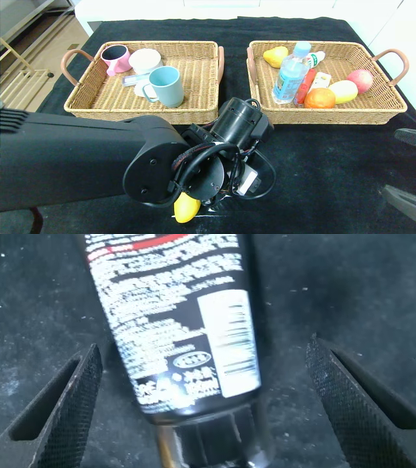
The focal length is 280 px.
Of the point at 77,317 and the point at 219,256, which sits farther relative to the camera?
the point at 77,317

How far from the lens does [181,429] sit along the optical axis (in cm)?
9.6

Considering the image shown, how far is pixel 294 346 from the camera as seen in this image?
0.458 ft

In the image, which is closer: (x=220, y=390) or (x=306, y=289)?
(x=220, y=390)

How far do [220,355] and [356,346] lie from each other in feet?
0.271

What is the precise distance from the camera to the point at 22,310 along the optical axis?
0.121 metres

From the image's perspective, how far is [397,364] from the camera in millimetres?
148

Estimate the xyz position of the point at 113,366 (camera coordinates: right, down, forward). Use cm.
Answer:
(-4.6, 0.7, 13.2)

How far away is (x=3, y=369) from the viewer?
126 millimetres

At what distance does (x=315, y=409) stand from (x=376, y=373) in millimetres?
35

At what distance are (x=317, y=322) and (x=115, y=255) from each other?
9.7cm

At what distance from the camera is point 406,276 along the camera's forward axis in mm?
138

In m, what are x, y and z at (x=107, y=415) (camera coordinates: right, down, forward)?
(-0.051, 0.033, 0.137)

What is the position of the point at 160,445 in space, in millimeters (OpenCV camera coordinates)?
(-18, 36, 103)

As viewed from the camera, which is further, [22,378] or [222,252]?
[22,378]

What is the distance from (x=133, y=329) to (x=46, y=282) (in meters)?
0.055

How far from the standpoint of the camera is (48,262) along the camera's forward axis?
4.67 inches

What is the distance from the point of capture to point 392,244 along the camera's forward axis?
13.4 cm

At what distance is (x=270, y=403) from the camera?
14.5 cm

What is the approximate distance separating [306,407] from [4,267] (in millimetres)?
160

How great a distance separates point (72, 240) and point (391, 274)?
146mm
